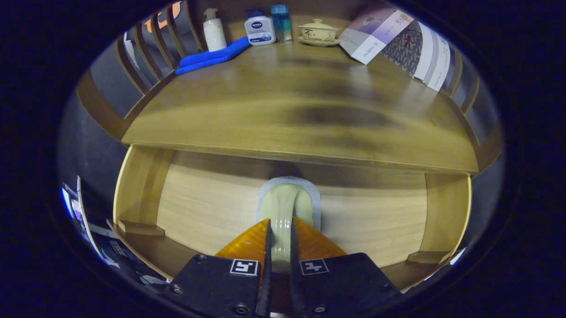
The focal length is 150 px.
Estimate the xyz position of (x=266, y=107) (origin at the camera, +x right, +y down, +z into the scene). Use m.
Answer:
(-0.013, -0.047, 0.113)

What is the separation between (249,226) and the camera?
17.9 cm

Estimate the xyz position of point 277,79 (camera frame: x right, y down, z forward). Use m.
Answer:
(-0.005, -0.095, 0.136)

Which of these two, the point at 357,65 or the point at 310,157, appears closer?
the point at 310,157

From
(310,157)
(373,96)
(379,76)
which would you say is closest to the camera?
(310,157)

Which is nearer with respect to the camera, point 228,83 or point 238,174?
point 228,83

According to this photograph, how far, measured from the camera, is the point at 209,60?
18.6 cm

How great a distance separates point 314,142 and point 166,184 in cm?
26.8

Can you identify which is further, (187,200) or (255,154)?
(187,200)

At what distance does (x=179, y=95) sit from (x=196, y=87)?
0.027 m

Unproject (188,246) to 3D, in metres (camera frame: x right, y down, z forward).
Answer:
(-0.150, 0.159, 0.159)

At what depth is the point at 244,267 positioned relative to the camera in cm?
5.4

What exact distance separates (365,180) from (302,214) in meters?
0.114

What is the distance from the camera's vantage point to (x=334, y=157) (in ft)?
0.288

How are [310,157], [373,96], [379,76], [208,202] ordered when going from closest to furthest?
[310,157], [373,96], [379,76], [208,202]

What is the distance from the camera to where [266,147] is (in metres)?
0.094

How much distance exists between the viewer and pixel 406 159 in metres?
0.081

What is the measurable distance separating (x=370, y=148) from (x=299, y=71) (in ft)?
0.421

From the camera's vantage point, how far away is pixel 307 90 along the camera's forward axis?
0.399 feet

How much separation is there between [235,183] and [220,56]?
0.253 meters

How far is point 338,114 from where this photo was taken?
10.4 centimetres

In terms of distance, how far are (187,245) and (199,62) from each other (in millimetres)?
368

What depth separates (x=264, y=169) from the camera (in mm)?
215
